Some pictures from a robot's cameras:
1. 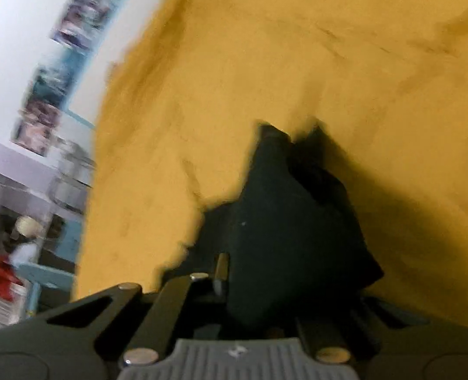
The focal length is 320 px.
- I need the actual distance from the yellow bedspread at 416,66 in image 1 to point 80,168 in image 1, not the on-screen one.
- 210 centimetres.
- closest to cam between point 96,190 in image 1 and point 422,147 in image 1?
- Point 422,147 in image 1.
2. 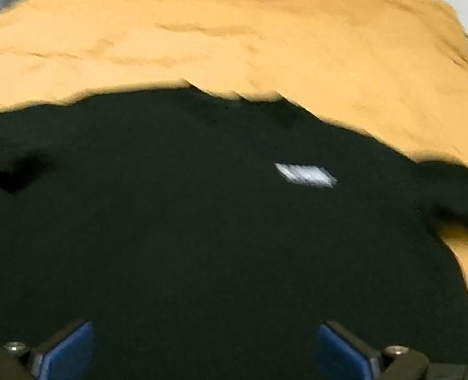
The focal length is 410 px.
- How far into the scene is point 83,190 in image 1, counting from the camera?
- 203 centimetres.
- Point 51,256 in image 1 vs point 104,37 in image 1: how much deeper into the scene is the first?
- 47 centimetres.
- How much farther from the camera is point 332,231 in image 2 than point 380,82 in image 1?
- 17 centimetres.
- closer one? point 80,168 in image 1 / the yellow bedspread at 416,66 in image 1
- The yellow bedspread at 416,66 in image 1.
